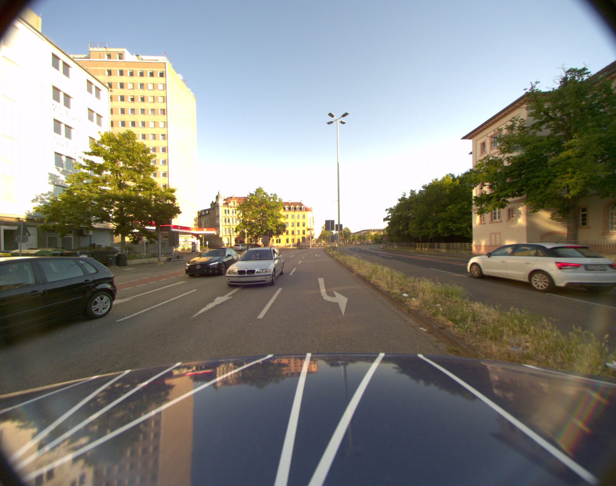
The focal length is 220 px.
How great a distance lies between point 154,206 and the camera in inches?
696

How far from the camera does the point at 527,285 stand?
21.5 feet

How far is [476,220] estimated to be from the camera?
893 inches

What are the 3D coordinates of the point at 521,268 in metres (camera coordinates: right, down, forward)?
(6.60, 0.73, 6.72)

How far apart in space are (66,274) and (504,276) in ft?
39.8

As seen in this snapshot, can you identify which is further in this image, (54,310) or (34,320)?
(54,310)

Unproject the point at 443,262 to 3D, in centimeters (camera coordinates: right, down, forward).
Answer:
(1029, 133, 1660)

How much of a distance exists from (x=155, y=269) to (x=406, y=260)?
2013cm

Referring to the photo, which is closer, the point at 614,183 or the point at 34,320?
the point at 34,320

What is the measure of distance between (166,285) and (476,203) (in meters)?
22.7

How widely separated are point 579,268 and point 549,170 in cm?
1405

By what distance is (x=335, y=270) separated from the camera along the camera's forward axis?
12.5 meters

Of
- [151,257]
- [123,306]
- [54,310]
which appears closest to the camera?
[54,310]

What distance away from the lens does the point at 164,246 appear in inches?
923

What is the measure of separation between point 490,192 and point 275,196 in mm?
46183

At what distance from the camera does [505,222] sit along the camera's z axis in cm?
1926

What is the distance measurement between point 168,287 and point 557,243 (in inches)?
1067

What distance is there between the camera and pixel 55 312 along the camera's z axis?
4.00 metres

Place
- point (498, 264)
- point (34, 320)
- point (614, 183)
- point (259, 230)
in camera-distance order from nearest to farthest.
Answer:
point (34, 320), point (498, 264), point (614, 183), point (259, 230)

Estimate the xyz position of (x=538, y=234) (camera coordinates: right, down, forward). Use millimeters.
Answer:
(18338, -844, 17318)

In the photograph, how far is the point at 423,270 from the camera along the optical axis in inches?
475

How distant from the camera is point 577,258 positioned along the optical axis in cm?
545

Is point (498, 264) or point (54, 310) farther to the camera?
point (498, 264)
